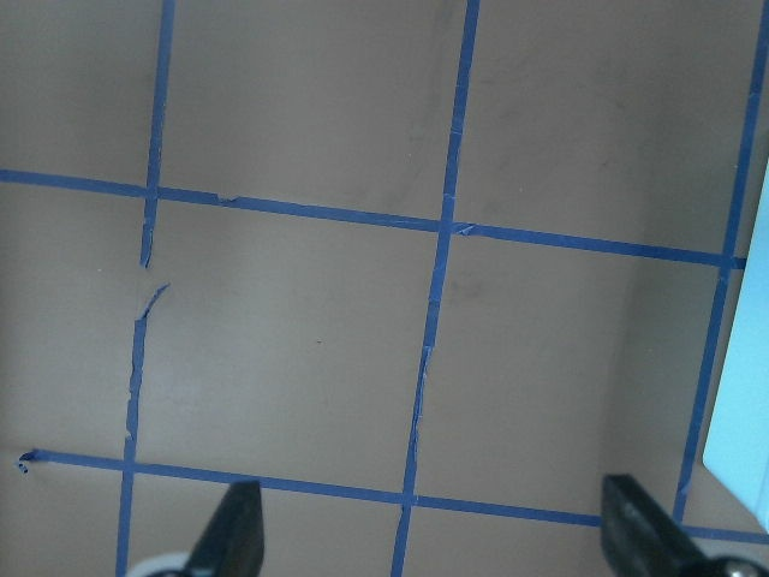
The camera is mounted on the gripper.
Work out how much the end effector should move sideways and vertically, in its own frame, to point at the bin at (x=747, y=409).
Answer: Right by 26.6 centimetres, down by 6.0 centimetres
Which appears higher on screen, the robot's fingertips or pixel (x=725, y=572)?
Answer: The robot's fingertips
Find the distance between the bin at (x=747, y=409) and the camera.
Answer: 42.8 centimetres
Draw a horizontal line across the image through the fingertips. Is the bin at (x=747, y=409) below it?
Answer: No
